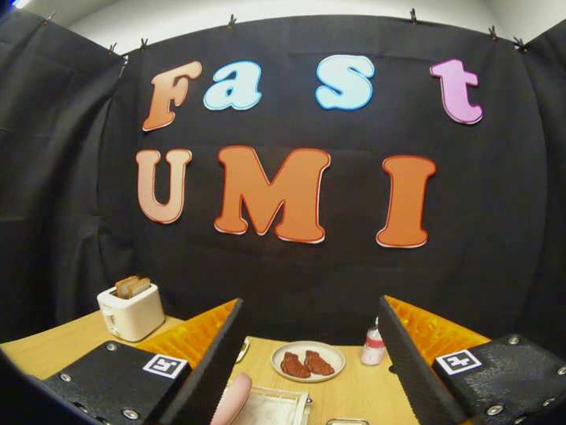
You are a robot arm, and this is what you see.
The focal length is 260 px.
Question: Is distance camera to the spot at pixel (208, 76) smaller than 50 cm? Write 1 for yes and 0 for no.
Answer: 0

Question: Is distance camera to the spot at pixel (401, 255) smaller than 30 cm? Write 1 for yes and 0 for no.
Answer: 0

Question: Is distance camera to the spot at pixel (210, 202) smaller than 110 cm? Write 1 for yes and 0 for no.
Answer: 1

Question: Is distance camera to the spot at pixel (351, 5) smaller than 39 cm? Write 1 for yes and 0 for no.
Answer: 0

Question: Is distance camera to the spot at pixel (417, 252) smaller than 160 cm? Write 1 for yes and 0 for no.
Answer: 1

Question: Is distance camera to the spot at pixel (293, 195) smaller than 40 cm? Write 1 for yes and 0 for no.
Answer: 0

